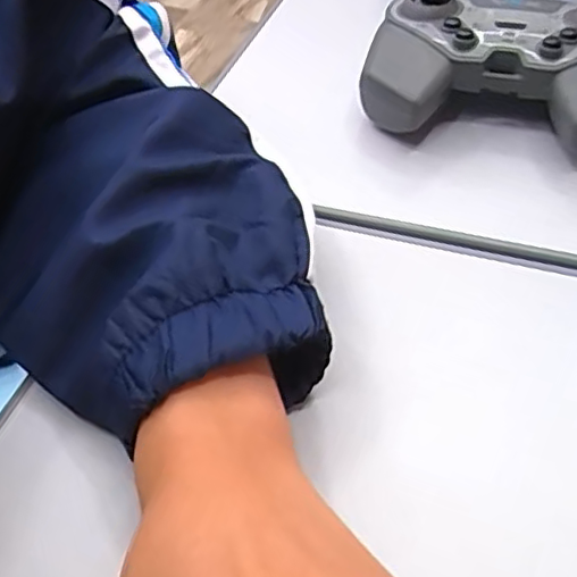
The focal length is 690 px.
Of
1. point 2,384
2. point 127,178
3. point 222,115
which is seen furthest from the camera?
point 2,384

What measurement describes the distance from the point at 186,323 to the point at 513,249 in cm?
15.7

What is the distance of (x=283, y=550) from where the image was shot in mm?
177

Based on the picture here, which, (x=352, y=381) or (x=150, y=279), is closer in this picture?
(x=150, y=279)

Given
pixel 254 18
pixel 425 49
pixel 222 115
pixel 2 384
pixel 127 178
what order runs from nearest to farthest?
1. pixel 127 178
2. pixel 222 115
3. pixel 425 49
4. pixel 2 384
5. pixel 254 18

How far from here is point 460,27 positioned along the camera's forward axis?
353 mm

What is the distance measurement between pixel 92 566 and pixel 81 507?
23mm

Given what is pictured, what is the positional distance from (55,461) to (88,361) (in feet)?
0.138

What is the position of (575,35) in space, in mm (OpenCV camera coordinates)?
(142, -125, 332)

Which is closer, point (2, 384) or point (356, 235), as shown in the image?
point (356, 235)

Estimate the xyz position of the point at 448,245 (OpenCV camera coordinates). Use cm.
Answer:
(7.4, -2.0, 31.4)

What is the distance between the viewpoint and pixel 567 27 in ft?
1.119

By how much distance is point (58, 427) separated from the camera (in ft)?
0.868

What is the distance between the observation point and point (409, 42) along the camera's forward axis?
362 millimetres

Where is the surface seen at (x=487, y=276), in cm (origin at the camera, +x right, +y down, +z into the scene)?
(8.9, -0.5, 30.4)

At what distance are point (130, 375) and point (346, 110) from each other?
1.905 feet

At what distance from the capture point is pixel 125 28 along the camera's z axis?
0.301 m

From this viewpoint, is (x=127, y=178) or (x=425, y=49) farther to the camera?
(x=425, y=49)

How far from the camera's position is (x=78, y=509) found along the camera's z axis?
242mm

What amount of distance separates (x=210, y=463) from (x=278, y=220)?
0.100 m

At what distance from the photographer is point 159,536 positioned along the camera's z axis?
19.0cm

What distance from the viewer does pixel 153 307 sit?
9.27 inches

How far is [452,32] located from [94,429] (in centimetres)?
26.1
